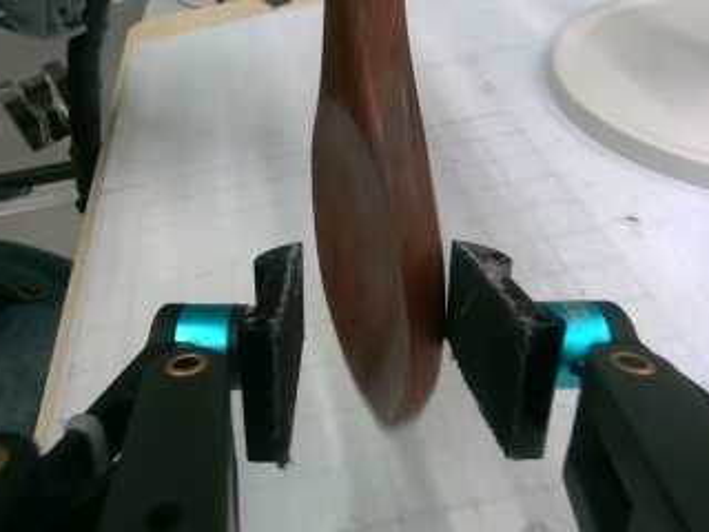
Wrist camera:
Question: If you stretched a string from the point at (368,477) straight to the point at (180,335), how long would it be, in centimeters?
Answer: 10.7

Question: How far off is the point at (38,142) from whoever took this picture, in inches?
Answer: 58.4

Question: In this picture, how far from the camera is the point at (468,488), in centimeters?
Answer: 15.5

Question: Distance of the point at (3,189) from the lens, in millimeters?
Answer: 1311

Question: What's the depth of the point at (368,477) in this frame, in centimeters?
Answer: 15.9

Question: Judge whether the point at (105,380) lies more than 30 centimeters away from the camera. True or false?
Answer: false

